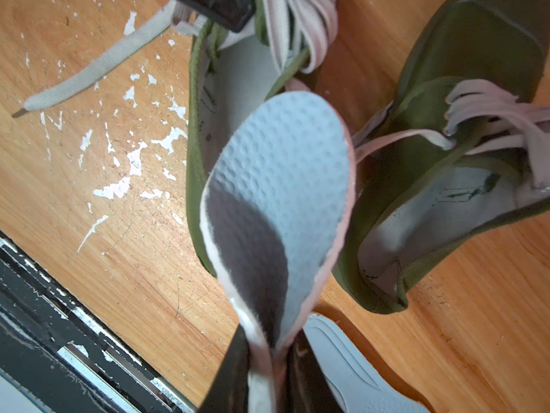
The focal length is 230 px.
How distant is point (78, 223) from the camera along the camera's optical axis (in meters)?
0.23

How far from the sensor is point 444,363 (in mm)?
264

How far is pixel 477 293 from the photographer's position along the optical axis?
24.9 cm

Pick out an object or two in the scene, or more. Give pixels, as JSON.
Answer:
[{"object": "grey insole", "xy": [278, 171]}]

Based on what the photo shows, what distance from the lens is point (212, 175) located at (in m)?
0.09

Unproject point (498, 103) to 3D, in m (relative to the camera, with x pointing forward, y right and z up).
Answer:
(0.133, 0.126, 0.054)

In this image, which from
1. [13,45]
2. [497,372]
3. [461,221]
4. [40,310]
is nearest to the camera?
[461,221]

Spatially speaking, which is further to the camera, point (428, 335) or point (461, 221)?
point (428, 335)

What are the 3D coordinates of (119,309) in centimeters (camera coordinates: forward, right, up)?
(24.5, -16.6, -10.2)

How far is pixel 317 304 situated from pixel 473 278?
162mm

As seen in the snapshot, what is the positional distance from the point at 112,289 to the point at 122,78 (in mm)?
195

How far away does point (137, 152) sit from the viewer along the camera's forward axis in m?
0.22

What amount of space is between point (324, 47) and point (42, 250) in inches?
12.21

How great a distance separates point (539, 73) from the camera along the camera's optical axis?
0.17 meters

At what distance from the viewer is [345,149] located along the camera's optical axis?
0.293 feet

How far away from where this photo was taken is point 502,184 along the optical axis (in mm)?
156

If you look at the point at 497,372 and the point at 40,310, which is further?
the point at 497,372

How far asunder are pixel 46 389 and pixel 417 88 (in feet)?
1.52
